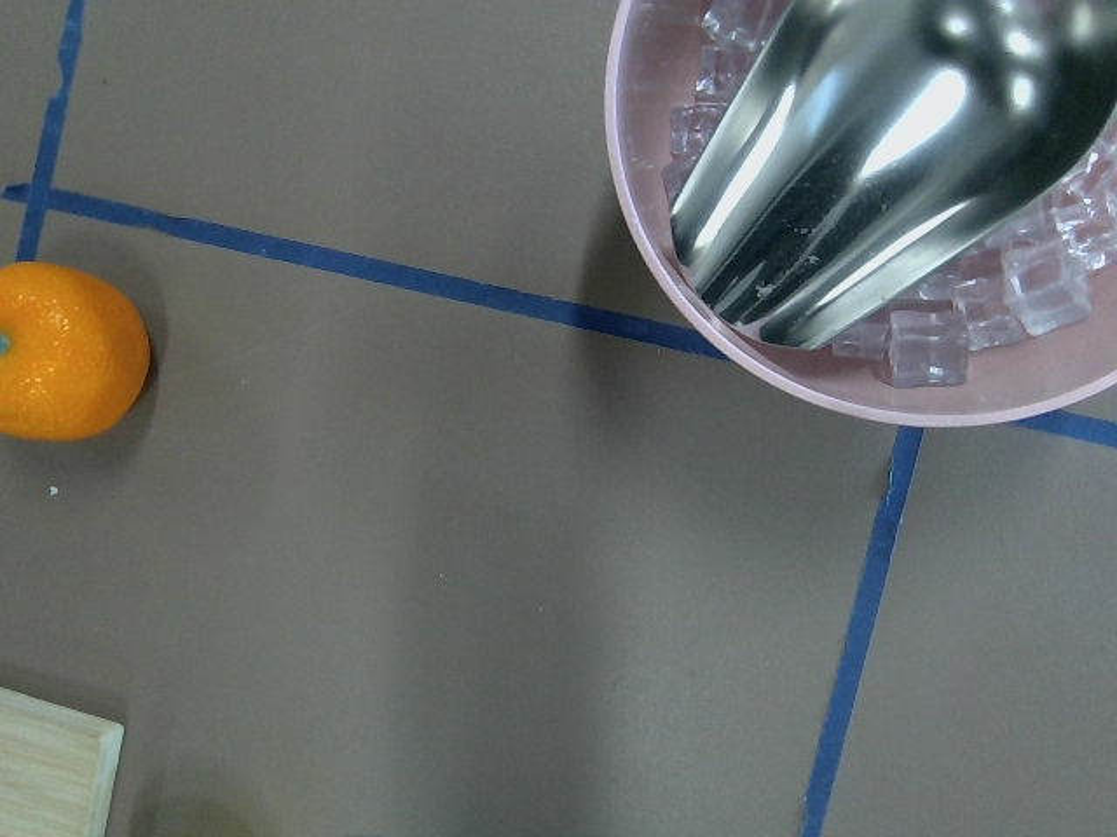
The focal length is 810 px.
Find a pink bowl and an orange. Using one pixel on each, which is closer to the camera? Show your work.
Pink bowl: at (1037, 375), depth ≈ 26.2 cm
Orange: at (75, 349), depth ≈ 32.4 cm
Compare the depths: 26.2 < 32.4
Closer: pink bowl
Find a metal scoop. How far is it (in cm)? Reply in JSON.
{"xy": [890, 129], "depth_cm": 25.9}
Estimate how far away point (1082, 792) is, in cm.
33.3
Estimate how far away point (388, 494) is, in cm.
36.0
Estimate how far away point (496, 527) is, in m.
0.36
